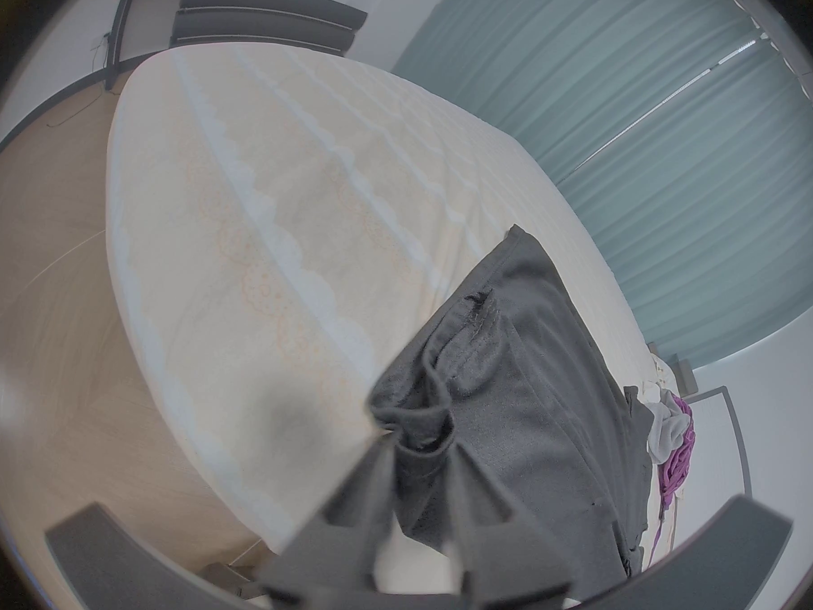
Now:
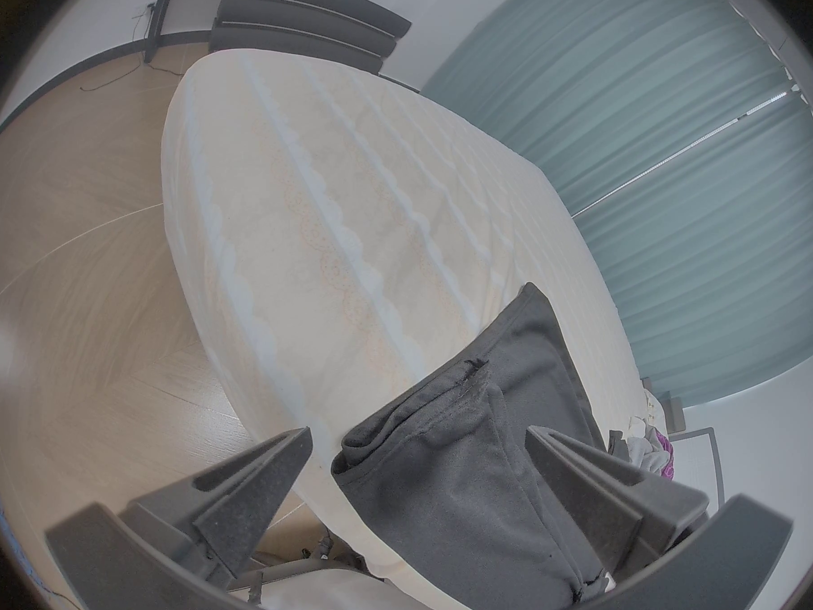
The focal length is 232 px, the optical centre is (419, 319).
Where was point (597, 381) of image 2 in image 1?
[602, 342]
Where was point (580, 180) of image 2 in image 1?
[558, 146]
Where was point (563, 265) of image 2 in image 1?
[546, 220]
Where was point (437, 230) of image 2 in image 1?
[368, 163]
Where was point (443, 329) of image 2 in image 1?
[368, 264]
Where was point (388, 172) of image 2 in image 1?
[308, 116]
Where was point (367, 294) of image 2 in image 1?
[253, 222]
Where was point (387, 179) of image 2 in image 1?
[306, 120]
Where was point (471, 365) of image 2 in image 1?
moved
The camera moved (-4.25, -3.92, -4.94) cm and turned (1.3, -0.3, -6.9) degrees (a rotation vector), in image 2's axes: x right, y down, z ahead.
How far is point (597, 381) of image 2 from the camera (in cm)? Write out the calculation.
Match in image 1: (602, 342)
Lens distortion: too large to triangulate
Depth by eye ≈ 39.1 cm
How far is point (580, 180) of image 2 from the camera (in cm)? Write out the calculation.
Match in image 1: (558, 146)
Lens distortion: too large to triangulate
Depth by eye ≈ 114.8 cm
